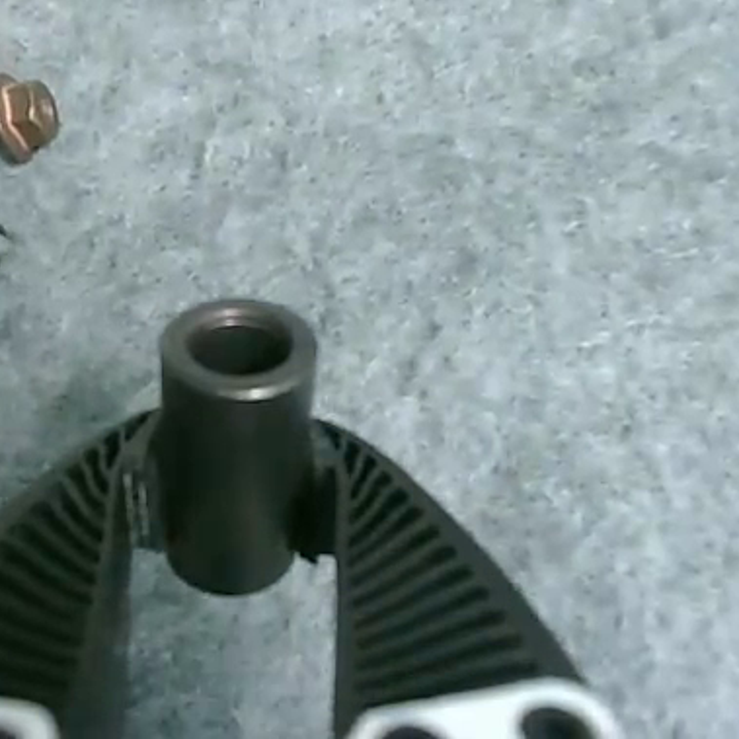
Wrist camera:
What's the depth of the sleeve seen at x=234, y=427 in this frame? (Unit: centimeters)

10.4

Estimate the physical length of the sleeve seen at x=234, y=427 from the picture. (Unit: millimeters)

40

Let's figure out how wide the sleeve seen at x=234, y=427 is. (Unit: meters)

0.021

